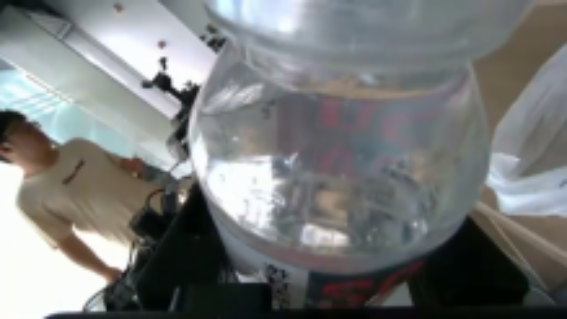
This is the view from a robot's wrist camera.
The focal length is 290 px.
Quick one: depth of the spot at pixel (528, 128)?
approximately 50.8 centimeters
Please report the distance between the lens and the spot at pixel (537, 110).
approximately 51.4 centimeters
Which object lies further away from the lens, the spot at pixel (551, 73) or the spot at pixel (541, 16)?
the spot at pixel (541, 16)
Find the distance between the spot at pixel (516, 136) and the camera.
approximately 50.6 centimeters
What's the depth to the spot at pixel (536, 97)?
approximately 52.0 centimeters
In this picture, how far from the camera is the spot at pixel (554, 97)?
approximately 51.4 centimeters
